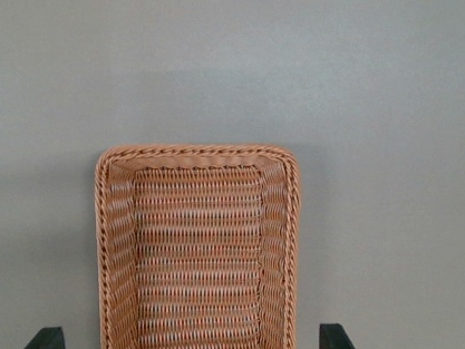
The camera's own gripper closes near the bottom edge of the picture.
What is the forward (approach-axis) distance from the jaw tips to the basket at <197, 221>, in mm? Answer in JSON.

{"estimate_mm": 402}

